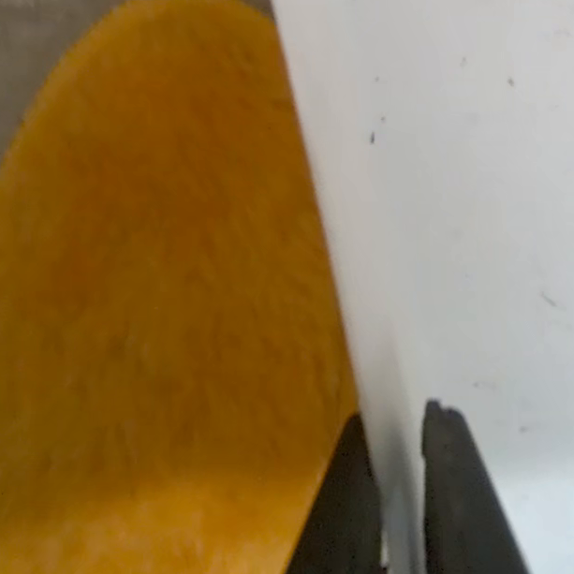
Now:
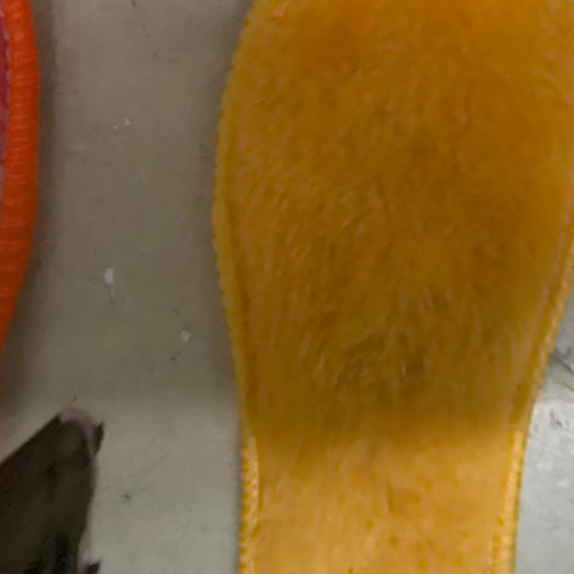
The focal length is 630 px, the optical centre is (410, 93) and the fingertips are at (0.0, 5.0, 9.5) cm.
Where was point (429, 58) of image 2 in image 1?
[171, 287]
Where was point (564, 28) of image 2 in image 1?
[316, 248]
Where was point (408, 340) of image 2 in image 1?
out of view
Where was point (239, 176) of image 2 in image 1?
out of view
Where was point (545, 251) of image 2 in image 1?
[302, 491]
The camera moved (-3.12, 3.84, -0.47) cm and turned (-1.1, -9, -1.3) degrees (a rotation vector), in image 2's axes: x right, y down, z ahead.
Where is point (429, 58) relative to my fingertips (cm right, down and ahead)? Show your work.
In image 1: (171, 287)
Lens distortion: small
Without the rotation = (171, 287) rotated by (1.1, 9, 1.3) degrees = (276, 261)
Shift in y = 261 - 58 = 203 px
Pixels from centre = 261 - 93 = 168 px
Depth = (focal length · move down - pixels from centre · move ahead) / shift = (630 · 3.84 - 168 · (-0.47)) / 203 = (2419.2 - (-78.96)) / 203 = 2498.16 / 203 = 12.3 cm
Right of the camera = (x - centre x) · depth / focal length = (429 - 410) · 12.3 / 630 = 0.4 cm
Down from the camera = (y - centre y) · depth / focal length = (58 - 93) · 12.3 / 630 = -0.7 cm
Offset = (right, down, depth) - fingertips = (0.4, -0.7, 12.3) - (0.0, 5.0, 9.5) = (0.4, -5.7, 2.8) cm
Between the fingers? no
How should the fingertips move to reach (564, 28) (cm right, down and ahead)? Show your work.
In image 1: (316, 248)
Lens distortion: small
Without the rotation = (316, 248) rotated by (1.1, 9, 1.3) degrees = (413, 233)
Shift in y = 233 - 28 = 205 px
Pixels from centre = 233 - 93 = 140 px
Depth = (focal length · move down - pixels from centre · move ahead) / shift = (630 · 3.84 - 140 · (-0.47)) / 205 = (2419.2 - (-65.8)) / 205 = 2485 / 205 = 12.1 cm
Right of the camera = (x - centre x) · depth / focal length = (564 - 410) · 12.1 / 630 = 3.0 cm
Down from the camera = (y - centre y) · depth / focal length = (28 - 93) · 12.1 / 630 = -1.2 cm
Offset = (right, down, depth) - fingertips = (3.0, -1.2, 12.1) - (0.0, 5.0, 9.5) = (3.0, -6.2, 2.6) cm
Between the fingers? no
